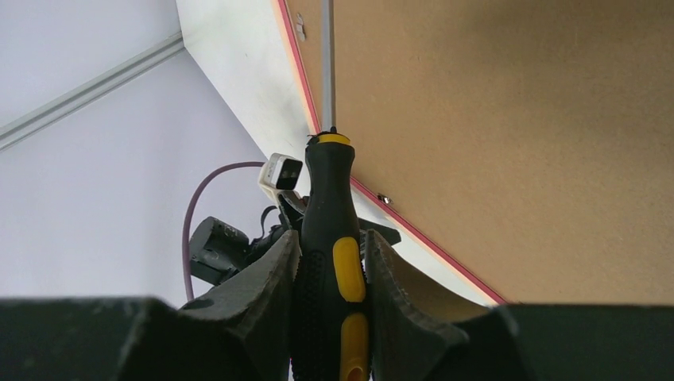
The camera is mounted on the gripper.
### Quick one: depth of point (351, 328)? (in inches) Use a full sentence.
The camera sees point (351, 328) at a depth of 4.2 inches.

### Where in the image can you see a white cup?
I can't answer that: there isn't a white cup in the photo.

